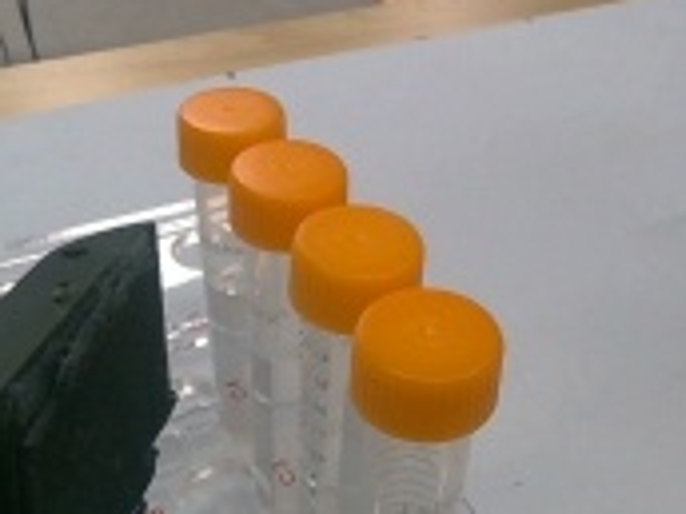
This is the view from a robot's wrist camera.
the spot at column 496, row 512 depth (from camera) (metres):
0.242
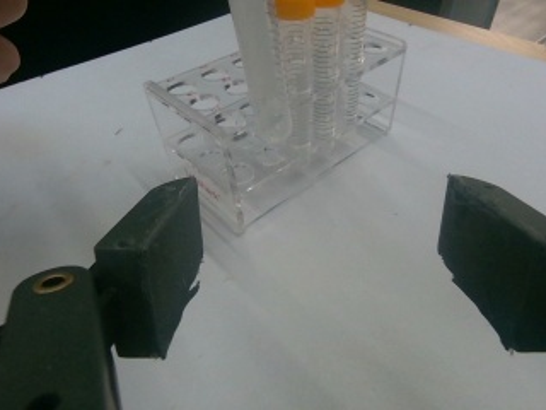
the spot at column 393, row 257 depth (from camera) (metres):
0.212
